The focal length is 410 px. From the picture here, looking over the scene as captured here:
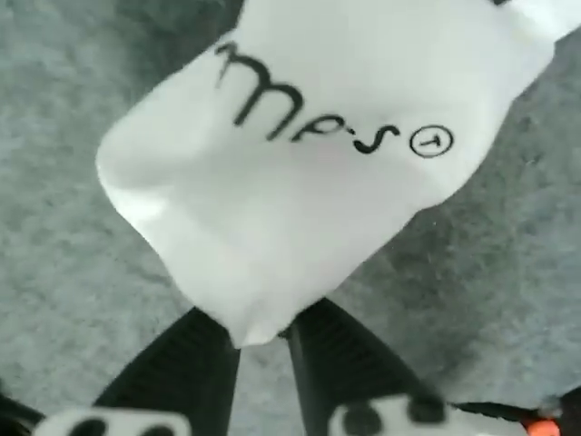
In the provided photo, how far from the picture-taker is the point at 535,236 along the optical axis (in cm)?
19.5

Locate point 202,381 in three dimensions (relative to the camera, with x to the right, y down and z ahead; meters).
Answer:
(-0.019, 0.035, 0.089)

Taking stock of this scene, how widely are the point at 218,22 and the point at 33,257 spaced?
0.429ft

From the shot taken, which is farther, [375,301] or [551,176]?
[375,301]

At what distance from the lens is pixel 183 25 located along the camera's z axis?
0.476 feet

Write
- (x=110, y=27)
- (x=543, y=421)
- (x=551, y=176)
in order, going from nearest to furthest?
(x=110, y=27)
(x=551, y=176)
(x=543, y=421)

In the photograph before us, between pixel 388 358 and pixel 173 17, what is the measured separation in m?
0.130

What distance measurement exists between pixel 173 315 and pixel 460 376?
0.543 feet

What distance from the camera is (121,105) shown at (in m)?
0.156

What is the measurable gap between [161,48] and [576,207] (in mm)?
191

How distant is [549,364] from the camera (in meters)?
0.238

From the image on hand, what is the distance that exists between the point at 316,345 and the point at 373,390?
0.021m

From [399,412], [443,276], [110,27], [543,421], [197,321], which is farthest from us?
[543,421]

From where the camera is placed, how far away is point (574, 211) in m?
0.190

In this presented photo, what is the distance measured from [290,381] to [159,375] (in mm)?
156

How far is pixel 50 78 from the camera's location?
151 mm

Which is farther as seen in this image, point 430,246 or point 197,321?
point 430,246

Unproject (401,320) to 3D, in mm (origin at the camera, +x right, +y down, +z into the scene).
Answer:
(59, 53, 215)

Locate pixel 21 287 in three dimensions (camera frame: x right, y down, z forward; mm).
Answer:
(-125, 32, 191)

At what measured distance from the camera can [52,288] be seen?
193 millimetres

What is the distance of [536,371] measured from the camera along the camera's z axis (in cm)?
24.0

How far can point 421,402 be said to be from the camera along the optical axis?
7.6cm

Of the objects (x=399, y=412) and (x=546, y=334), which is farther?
(x=546, y=334)
